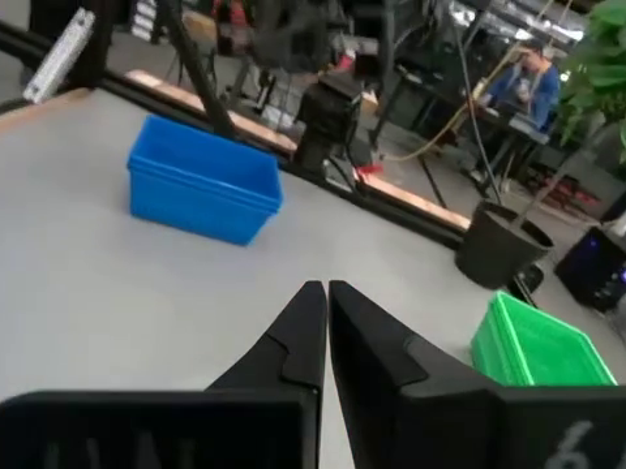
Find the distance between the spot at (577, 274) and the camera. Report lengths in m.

Roughly 3.316 m from the viewpoint.

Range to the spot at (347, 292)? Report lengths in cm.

I'd estimate 9.7 cm.

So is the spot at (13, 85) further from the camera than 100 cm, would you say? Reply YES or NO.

YES

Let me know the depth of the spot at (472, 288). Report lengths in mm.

617 mm, roughly.

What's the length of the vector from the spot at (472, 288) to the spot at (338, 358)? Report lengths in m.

Roughly 0.575 m.

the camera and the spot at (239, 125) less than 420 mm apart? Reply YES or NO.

NO

